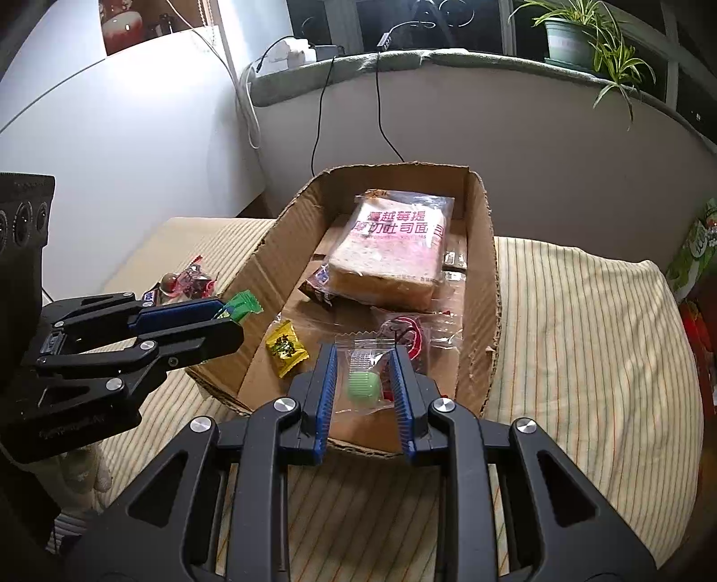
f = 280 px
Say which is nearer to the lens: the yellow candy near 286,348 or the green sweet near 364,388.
green sweet
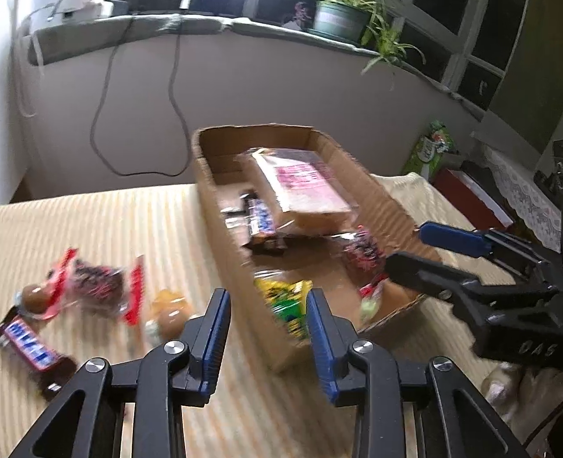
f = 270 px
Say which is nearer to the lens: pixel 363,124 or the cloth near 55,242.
cloth near 55,242
